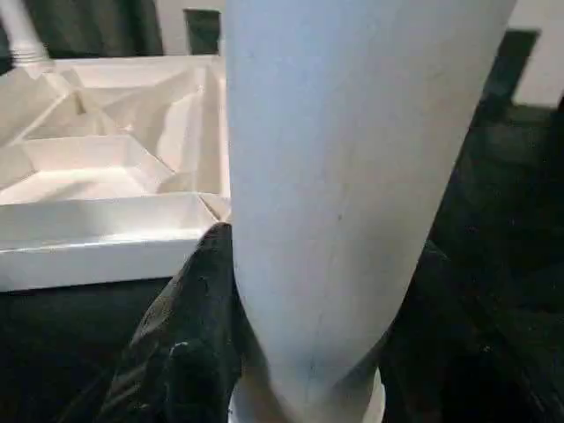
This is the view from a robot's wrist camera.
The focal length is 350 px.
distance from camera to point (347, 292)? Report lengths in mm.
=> 60 millimeters
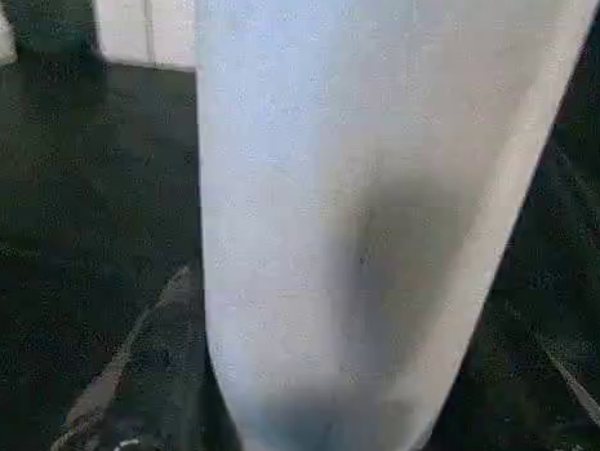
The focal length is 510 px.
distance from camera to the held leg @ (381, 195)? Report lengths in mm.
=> 55 millimeters
